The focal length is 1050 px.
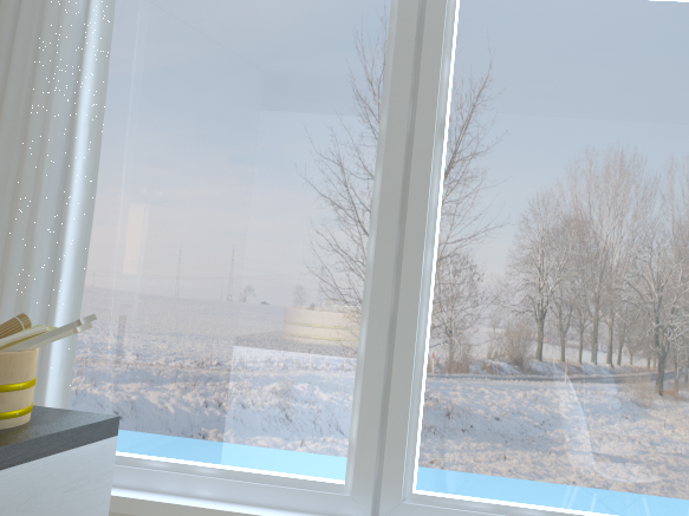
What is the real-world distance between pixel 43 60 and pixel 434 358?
155 cm

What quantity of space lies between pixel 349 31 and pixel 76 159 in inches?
37.2

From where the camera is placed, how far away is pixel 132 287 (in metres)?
3.46

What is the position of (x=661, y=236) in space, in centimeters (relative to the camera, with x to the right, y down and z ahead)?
(94, -6, 304)

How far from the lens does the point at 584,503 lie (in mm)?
3078

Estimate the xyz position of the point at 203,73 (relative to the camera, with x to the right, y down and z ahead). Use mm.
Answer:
(-457, -601, 3424)

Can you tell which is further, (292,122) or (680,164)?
(292,122)

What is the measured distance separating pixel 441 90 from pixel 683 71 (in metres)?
0.74

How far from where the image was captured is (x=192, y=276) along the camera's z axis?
341cm

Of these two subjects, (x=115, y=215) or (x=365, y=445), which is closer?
(x=365, y=445)

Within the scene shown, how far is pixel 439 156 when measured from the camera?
320cm

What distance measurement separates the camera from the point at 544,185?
3132mm

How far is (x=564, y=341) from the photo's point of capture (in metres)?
3.11

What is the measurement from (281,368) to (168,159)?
77 centimetres

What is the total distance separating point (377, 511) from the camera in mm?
3257

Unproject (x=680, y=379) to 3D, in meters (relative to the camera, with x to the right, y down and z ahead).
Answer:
(0.98, 0.36, 3.02)

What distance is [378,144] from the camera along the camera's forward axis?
10.7ft

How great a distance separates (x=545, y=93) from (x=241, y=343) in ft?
4.03

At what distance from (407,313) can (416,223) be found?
0.27 metres

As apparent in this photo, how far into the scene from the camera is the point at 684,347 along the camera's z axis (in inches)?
119

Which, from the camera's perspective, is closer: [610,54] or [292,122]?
[610,54]
